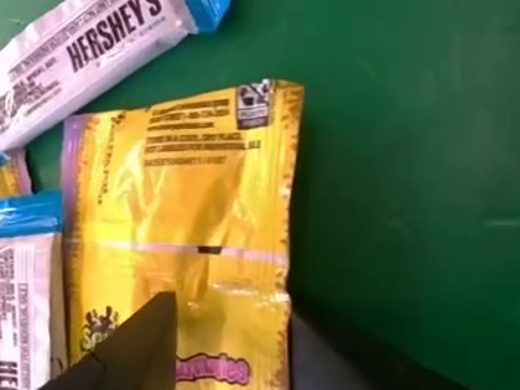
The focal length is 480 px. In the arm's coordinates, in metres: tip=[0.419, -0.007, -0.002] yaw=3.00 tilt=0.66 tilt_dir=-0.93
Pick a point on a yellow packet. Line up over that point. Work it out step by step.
Yellow packet: at (176, 205)
Where the gripper would land: (234, 316)
Offset right in the picture: about -0.007 m
Offset up in the picture: about 0.024 m
Picture right, in the arm's axes = (cos(yaw), sin(yaw)) = (cos(3.00), sin(3.00)) = (-0.990, 0.141)
Picture up, in the arm's axes = (-sin(yaw), cos(yaw)) = (-0.141, -0.990)
Move = offset right * picture right + offset up * picture up = -0.007 * (-0.990, 0.141) + 0.024 * (-0.141, -0.990) = (0.004, -0.025) m
Target = tip + move = (0.419, -0.007) + (0.004, -0.025) = (0.423, -0.032) m
Length of the move = sqrt(0.004^2 + (-0.025)^2) = 0.025 m
Already lined up (within 0.02 m)? 0.025 >= 0.02, so no
